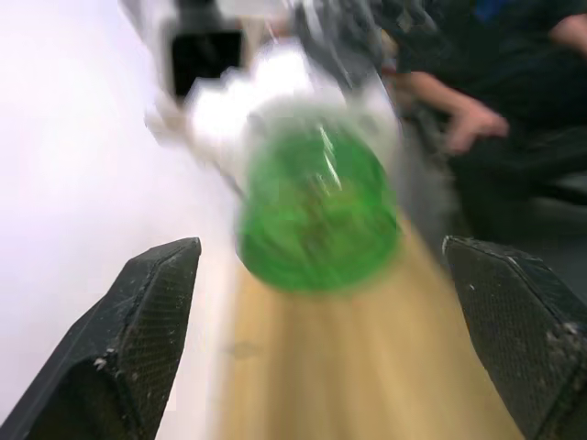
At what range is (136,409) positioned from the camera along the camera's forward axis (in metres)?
0.063

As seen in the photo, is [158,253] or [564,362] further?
[158,253]

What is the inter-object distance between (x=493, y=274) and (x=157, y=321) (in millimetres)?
71

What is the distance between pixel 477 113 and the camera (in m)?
0.889

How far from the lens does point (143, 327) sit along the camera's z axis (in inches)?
2.55

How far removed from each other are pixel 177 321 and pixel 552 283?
0.255 ft

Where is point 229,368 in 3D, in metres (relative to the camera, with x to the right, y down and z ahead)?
(-0.083, 0.198, 0.479)

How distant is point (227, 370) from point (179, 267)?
17.39 inches

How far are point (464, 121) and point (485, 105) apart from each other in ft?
0.316

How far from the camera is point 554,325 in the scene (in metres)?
0.061

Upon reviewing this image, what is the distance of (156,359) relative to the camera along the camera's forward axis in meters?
0.069

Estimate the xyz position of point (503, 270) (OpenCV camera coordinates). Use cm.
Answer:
(4.4, 1.1, 7.5)

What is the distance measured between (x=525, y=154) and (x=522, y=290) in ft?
3.273

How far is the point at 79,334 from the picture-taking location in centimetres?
6.1

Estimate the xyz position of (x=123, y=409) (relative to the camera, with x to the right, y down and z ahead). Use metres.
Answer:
(-0.029, 0.033, 0.062)

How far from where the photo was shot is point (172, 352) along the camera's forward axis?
0.255ft

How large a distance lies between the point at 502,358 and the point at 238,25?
167 millimetres

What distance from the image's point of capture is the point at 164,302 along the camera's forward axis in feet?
0.242

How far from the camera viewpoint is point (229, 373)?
47.2 cm
